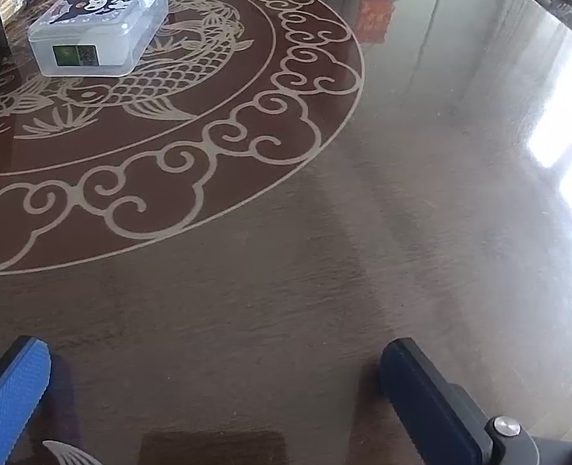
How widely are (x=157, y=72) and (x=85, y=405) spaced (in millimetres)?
163

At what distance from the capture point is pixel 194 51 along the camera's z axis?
20.0 centimetres

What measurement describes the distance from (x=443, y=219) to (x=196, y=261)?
0.332 ft

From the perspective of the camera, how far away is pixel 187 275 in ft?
0.408

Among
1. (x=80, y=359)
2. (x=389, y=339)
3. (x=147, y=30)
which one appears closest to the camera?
(x=80, y=359)

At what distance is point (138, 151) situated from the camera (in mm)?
151

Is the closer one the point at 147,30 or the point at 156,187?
the point at 156,187

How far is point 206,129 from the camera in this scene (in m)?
0.164

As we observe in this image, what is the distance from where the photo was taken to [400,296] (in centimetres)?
13.2

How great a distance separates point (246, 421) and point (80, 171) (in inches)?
4.49

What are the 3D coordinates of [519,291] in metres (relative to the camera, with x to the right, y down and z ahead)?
(0.099, 0.024, 0.142)

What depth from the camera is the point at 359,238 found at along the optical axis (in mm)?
143

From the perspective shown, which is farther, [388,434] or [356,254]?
[356,254]

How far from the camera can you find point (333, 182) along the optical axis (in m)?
0.157

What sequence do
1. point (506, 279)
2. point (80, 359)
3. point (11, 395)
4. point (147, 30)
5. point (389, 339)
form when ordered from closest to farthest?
point (11, 395) < point (80, 359) < point (389, 339) < point (506, 279) < point (147, 30)

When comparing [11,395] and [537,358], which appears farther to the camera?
[537,358]

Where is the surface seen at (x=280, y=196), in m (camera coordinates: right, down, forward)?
(-0.002, -0.013, 0.148)

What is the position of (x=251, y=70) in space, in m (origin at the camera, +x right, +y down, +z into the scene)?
(-0.016, -0.085, 0.194)

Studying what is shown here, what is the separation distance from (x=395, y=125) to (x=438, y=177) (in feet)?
0.114

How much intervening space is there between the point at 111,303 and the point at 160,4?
184 mm

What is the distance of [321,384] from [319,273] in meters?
0.037

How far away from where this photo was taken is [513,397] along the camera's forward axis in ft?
0.382

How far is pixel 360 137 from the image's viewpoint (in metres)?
0.175
